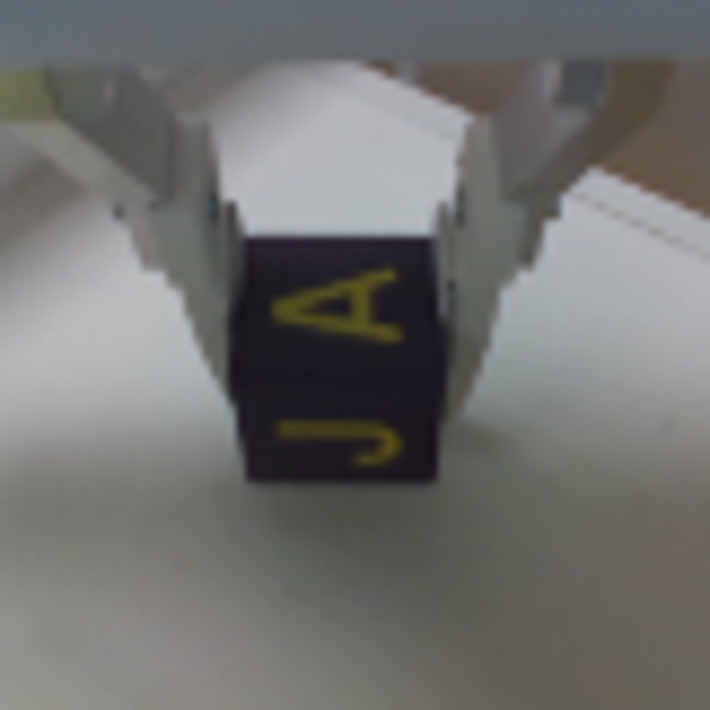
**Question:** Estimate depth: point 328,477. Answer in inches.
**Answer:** 7.5 inches.

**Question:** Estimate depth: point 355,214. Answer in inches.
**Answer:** 9.7 inches.

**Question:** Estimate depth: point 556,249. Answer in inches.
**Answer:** 9.4 inches.

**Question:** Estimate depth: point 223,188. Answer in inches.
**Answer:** 10.0 inches.

